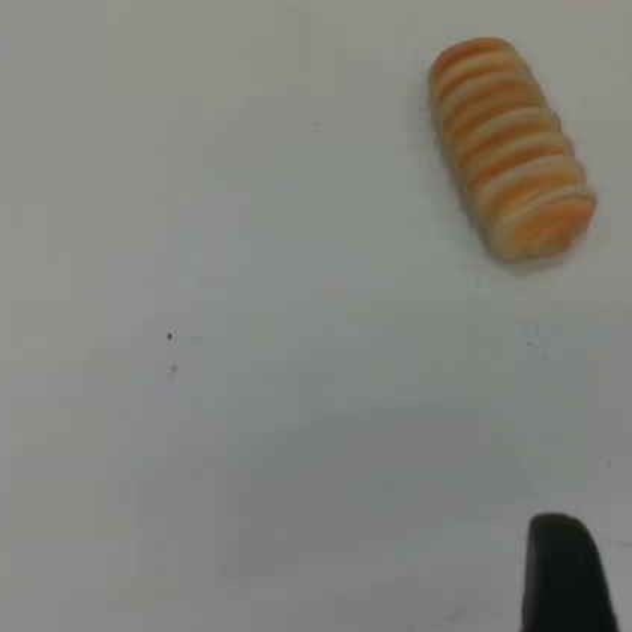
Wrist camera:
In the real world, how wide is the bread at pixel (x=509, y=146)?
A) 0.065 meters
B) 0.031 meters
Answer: A
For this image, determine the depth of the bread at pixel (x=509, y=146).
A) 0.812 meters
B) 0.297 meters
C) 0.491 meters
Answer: C
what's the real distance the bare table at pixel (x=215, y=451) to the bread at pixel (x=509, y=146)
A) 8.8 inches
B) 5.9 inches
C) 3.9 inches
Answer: A
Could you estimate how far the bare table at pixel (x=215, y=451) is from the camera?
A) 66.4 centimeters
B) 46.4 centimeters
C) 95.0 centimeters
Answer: B
